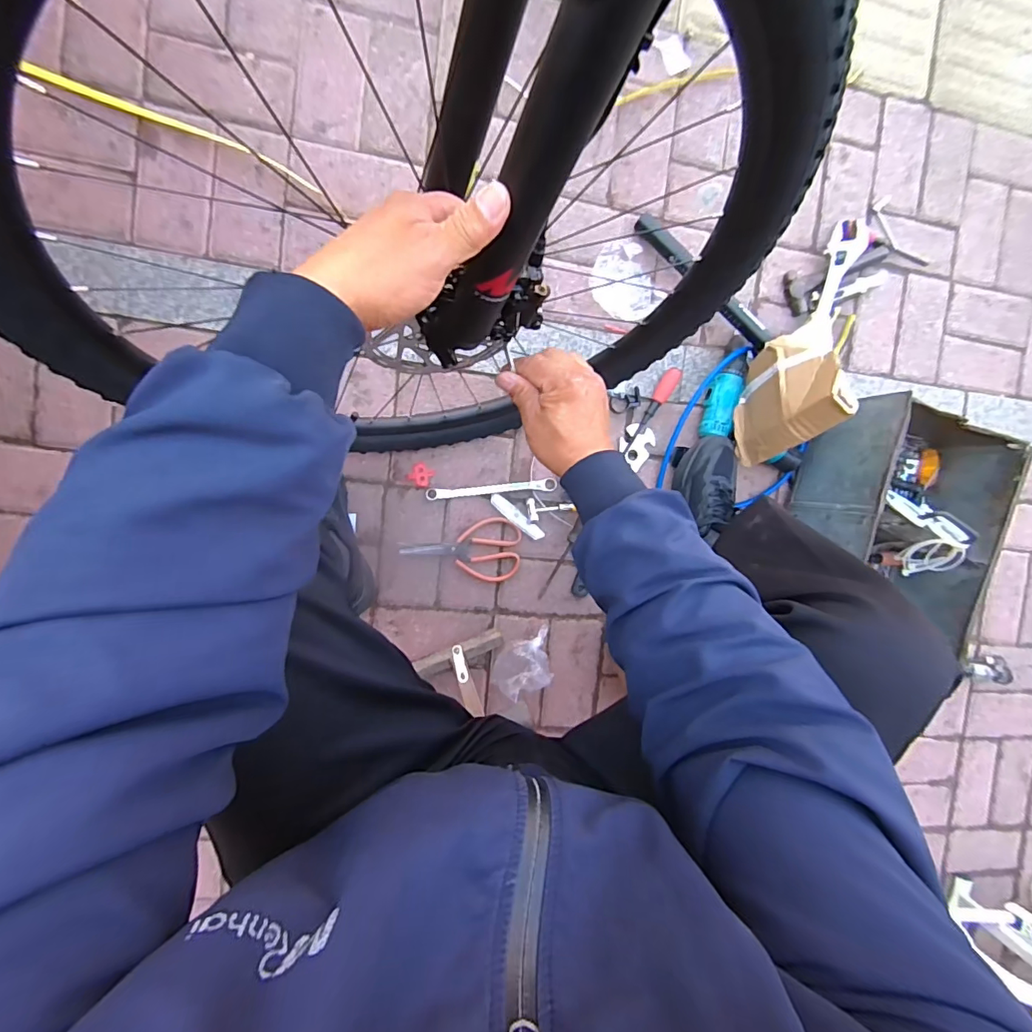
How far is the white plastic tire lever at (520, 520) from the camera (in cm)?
83.6
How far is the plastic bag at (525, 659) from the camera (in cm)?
82.2
